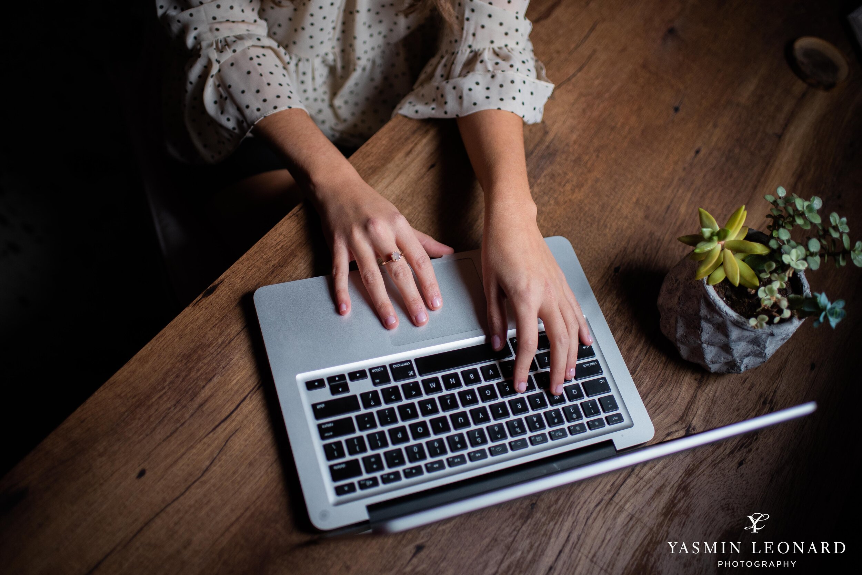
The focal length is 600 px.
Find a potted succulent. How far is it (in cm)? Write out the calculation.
Position in the image: (752, 283)
Edges: (674, 342), (845, 218)
Span in the image = sqrt((845 - 674)^2 + (342 - 218)^2) = 211 px
Real span ≈ 18.3 cm
Distance from the camera = focal length * real span / span in the image = 600 * 18.3 / 211 = 52.0 cm
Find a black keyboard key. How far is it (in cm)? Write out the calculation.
Position in the image: (459, 358)
Edges: (416, 367), (509, 349)
Span in the image = sqrt((509 - 416)^2 + (367 - 349)^2) = 95 px
Real span ≈ 8.3 cm
Distance from the camera = focal length * real span / span in the image = 600 * 8.3 / 95 = 52.4 cm
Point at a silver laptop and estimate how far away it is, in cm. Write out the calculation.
Position in the image: (444, 404)
Edges: (276, 387), (810, 409)
Span in the image = sqrt((810 - 276)^2 + (409 - 387)^2) = 534 px
Real span ≈ 45.5 cm
Distance from the camera = focal length * real span / span in the image = 600 * 45.5 / 534 = 51.1 cm
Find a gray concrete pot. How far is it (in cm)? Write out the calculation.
Position in the image: (717, 325)
Edges: (659, 302), (778, 347)
Span in the image = sqrt((778 - 659)^2 + (347 - 302)^2) = 127 px
Real span ≈ 11.6 cm
Distance from the camera = focal length * real span / span in the image = 600 * 11.6 / 127 = 54.8 cm
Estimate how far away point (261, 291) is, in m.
0.533
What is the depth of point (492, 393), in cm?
52.8
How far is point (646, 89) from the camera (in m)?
0.762
